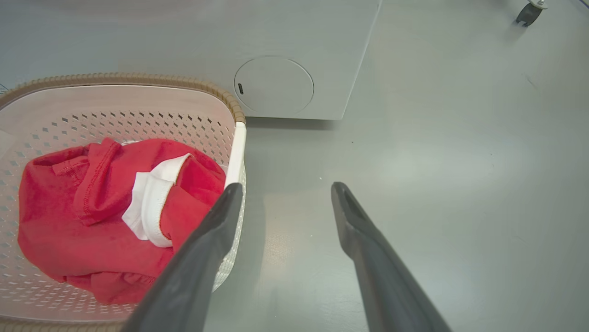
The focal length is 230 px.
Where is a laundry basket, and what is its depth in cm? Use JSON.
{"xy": [64, 111], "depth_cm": 26.1}
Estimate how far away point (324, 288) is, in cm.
28.3
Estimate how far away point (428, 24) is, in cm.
59.0
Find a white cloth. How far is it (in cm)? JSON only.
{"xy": [154, 182], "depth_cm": 22.1}
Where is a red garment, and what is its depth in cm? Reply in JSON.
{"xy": [78, 242], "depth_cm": 21.9}
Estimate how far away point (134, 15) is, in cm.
24.1
